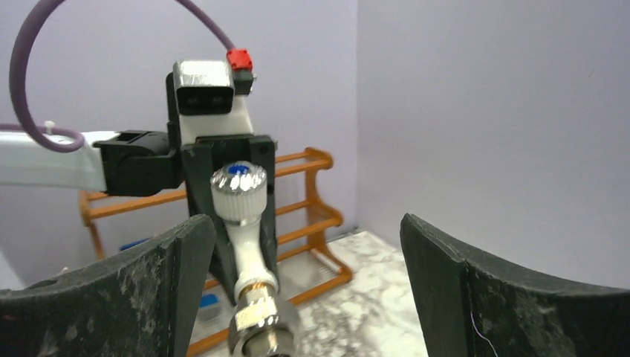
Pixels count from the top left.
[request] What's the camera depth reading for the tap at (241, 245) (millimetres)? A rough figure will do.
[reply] 232 mm
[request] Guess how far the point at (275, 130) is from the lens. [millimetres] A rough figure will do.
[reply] 847 mm
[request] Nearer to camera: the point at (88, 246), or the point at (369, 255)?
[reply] The point at (88, 246)
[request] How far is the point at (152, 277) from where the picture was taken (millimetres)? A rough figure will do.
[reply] 95 mm
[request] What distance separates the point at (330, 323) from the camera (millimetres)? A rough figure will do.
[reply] 666 mm
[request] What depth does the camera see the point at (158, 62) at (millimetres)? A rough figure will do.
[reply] 662 mm
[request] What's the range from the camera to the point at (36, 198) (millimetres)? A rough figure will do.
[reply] 616 mm
